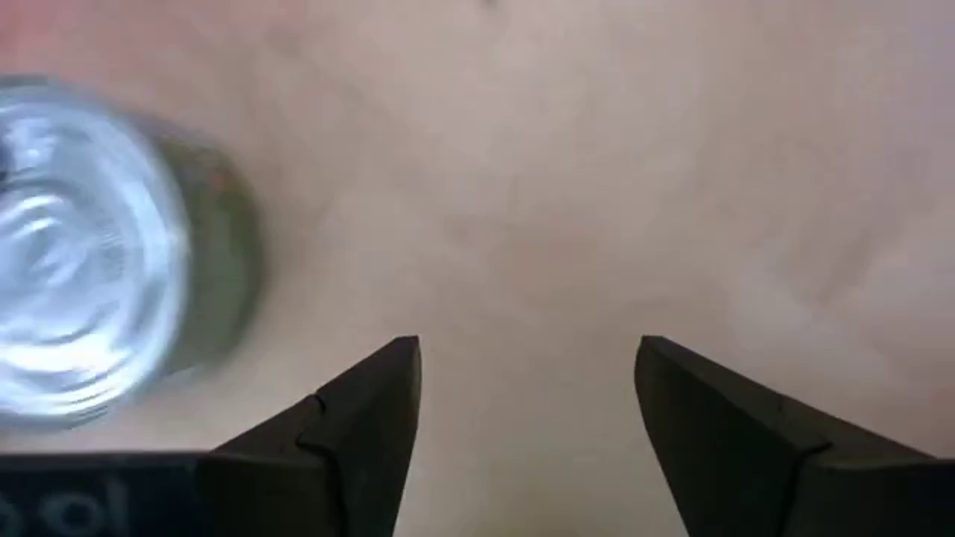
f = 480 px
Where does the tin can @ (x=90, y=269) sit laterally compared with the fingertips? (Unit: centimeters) left by 11.1 cm
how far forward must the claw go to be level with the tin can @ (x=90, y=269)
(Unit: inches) around 0.7 in
